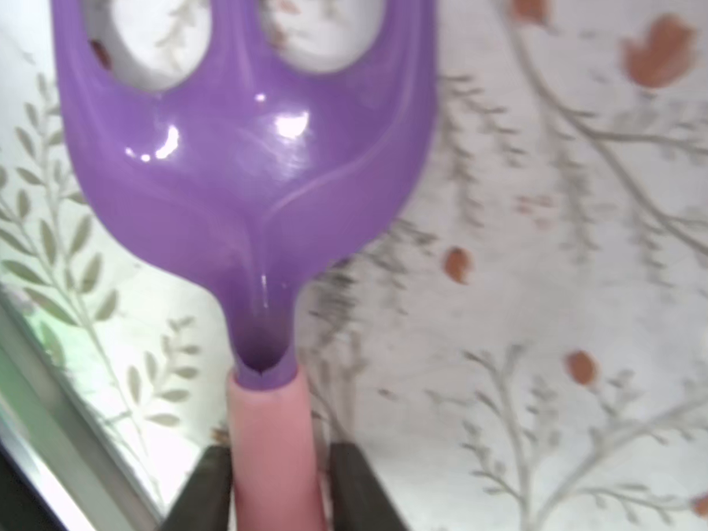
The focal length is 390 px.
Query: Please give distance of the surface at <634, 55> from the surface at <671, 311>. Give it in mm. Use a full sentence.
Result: A string stretched from the surface at <634, 55> to the surface at <671, 311> would measure 50 millimetres.
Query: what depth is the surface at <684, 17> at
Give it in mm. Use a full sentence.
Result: The camera is separated from the surface at <684, 17> by 78 millimetres.
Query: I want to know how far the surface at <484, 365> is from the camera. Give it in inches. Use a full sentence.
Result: The distance from the camera to the surface at <484, 365> is 3.8 inches.
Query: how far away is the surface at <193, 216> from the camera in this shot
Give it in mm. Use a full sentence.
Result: In camera coordinates, the surface at <193, 216> has a depth of 74 millimetres.
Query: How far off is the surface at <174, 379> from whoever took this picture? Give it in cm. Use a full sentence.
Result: In camera coordinates, the surface at <174, 379> has a depth of 9.0 centimetres.
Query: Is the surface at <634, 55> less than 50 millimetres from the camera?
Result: Nope.
